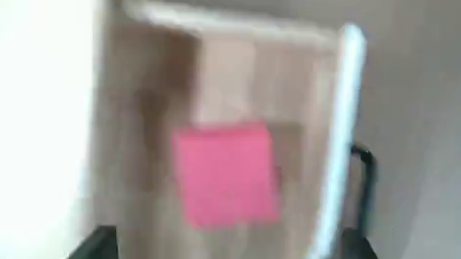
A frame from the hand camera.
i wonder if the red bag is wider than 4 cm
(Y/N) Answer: Y
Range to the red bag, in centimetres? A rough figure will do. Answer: roughly 26 cm
